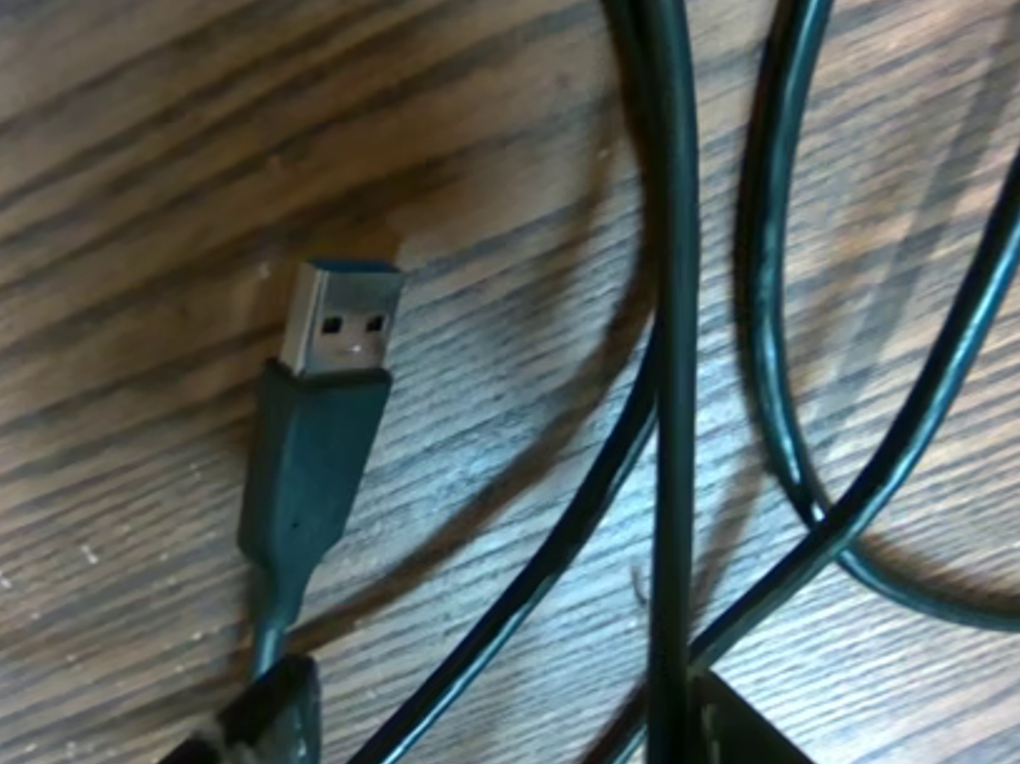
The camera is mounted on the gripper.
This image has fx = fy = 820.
Q1. Ignore everything else; how wide is the black USB-A plug at <324, 379>?
A1. Approximately 1.3 centimeters.

Q2. Guess how far the black USB-A plug at <324, 379> is from the lens.
A2. Maybe 9.2 centimeters.

